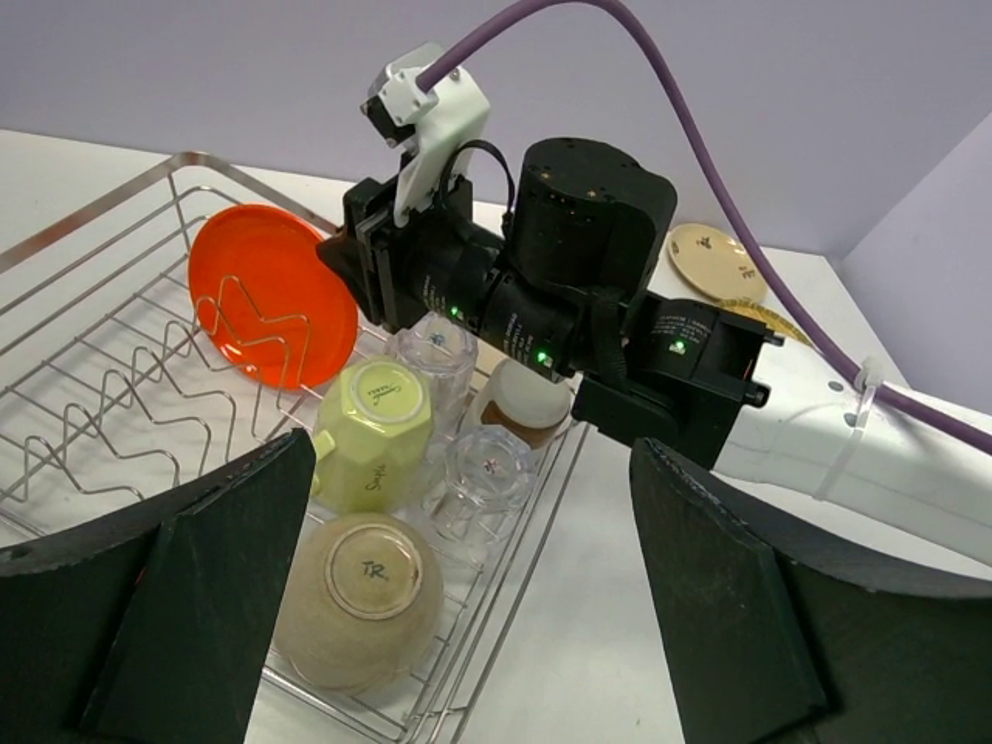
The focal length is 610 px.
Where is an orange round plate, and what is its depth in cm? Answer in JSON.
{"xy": [284, 324], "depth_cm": 48.8}
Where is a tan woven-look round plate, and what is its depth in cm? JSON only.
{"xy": [707, 256], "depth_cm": 84.2}
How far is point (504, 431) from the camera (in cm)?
43.0
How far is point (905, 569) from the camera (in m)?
0.07
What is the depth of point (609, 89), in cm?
67.2
